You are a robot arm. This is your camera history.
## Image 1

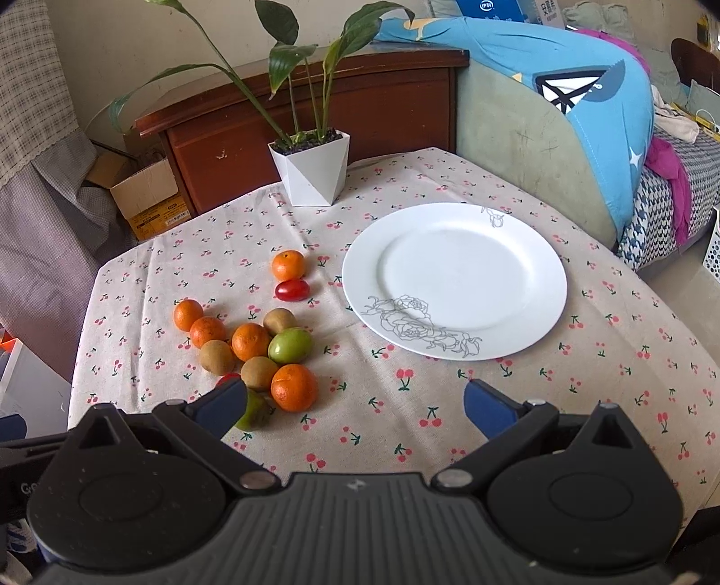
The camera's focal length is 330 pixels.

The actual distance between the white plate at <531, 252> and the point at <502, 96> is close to 27.4 cm.
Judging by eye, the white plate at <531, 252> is 29.1 cm from the camera.
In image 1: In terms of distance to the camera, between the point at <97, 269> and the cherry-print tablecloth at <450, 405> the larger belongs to the point at <97, 269>.
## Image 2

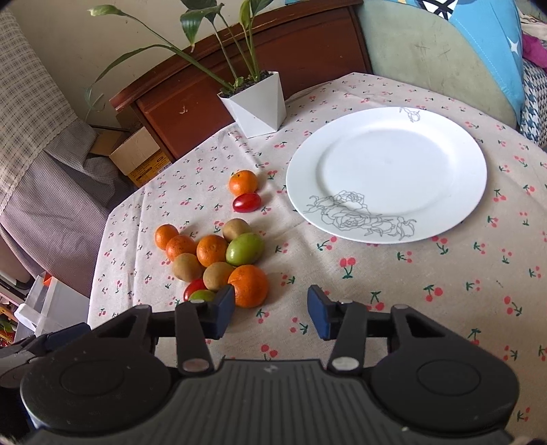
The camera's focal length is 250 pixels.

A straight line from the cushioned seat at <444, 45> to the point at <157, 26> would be 75.4 cm long.
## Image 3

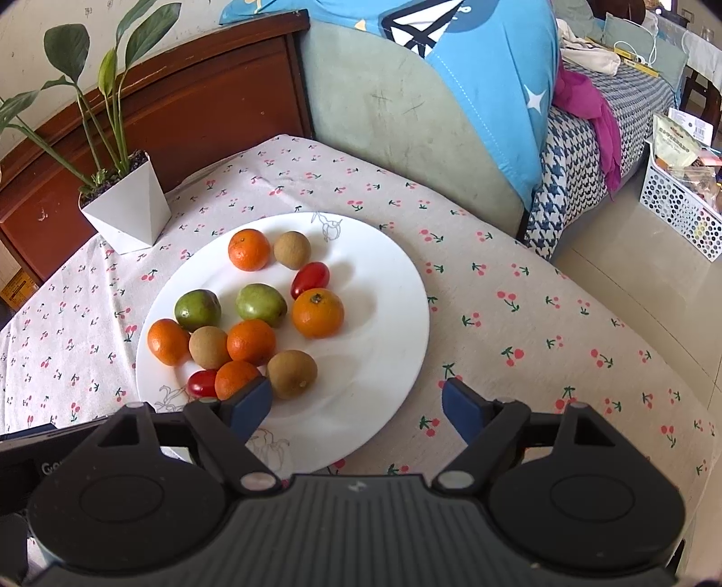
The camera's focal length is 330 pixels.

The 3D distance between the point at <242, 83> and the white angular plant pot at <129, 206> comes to 21.1 cm.
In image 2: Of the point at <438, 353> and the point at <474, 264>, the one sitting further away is the point at <474, 264>.
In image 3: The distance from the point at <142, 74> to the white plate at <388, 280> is 34.0 cm.
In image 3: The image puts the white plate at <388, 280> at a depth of 22.0 cm.
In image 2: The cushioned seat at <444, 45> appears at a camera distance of 23.2 cm.
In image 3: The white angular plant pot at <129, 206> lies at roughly 26.6 cm from the camera.
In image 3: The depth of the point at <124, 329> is 23.6 cm.
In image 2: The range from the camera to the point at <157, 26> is 53.0 cm.
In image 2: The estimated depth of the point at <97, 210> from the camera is 47.9 cm.
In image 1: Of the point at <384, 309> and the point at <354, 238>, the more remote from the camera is the point at <354, 238>.
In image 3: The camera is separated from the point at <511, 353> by 19.0 cm.
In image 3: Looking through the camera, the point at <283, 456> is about 15.7 cm away.
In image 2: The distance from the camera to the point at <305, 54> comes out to 38.5 cm.
